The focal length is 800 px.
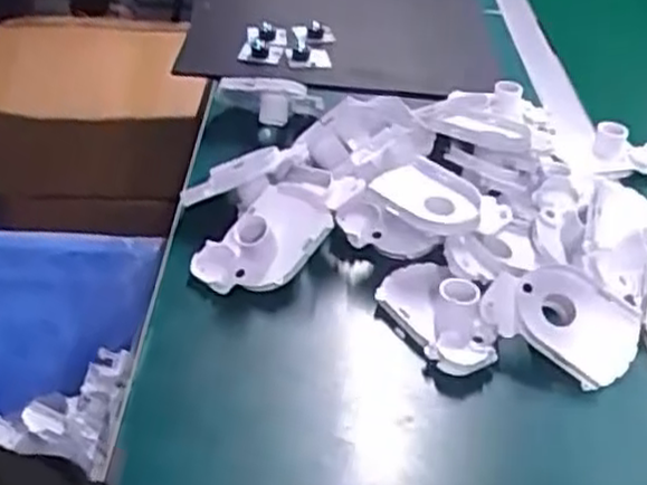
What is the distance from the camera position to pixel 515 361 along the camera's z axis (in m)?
0.53

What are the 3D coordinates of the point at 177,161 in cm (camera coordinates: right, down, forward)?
(-25.3, -14.0, 137.6)

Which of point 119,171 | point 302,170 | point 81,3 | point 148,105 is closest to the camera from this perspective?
point 302,170

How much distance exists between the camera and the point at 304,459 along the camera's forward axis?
0.47 metres

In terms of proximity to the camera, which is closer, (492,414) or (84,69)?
(492,414)

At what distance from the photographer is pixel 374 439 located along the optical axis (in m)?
0.48

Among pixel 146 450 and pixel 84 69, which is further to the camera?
pixel 84 69

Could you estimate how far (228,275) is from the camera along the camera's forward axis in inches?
22.56

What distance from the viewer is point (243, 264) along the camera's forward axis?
0.57 m

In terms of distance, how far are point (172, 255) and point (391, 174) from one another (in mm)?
183

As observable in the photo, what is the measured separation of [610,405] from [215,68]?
0.52 meters

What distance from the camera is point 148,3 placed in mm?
2135

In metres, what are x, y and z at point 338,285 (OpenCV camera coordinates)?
(0.011, 0.033, 0.616)

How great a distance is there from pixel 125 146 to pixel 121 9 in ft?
3.22

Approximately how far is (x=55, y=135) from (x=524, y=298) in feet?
3.51

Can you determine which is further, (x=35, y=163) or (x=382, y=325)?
(x=35, y=163)

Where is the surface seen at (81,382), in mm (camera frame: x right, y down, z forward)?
(-260, 150, 851)

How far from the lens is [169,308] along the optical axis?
57.1 centimetres

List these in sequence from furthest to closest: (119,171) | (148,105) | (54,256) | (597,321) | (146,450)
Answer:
(148,105) → (119,171) → (54,256) → (597,321) → (146,450)

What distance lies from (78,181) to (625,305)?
3.684 ft

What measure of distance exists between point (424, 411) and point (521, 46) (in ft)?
2.21

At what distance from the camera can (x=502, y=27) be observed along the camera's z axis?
1.05 m

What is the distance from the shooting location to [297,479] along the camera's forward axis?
18.40 inches
